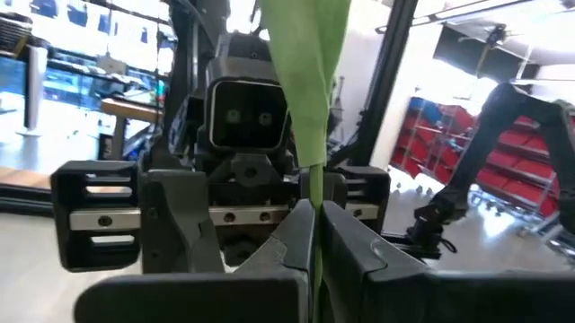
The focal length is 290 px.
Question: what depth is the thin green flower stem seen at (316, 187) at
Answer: 0.101 m

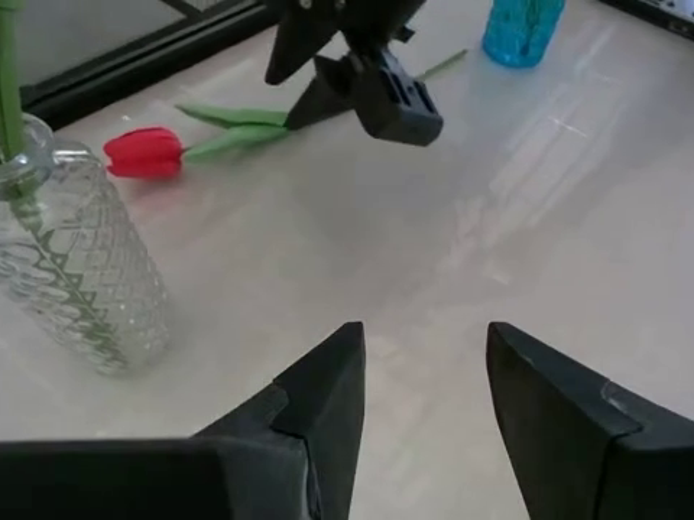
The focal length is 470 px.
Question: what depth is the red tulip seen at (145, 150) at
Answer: 0.318 m

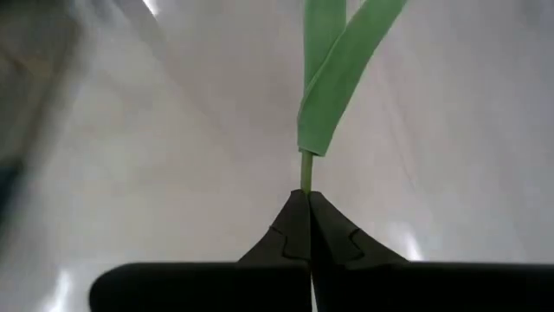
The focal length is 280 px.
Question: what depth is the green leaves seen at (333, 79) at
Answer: 0.107 m

